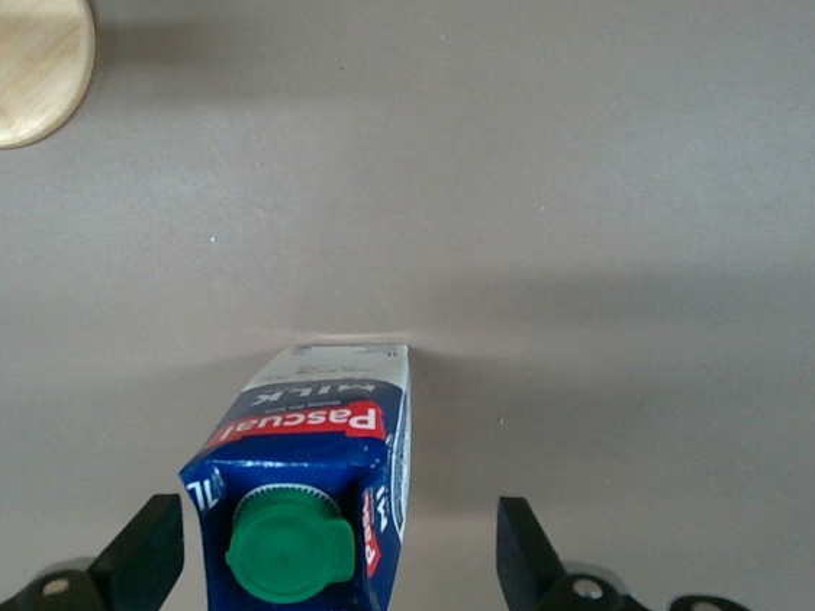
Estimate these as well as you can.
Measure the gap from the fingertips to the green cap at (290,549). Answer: about 1.6cm
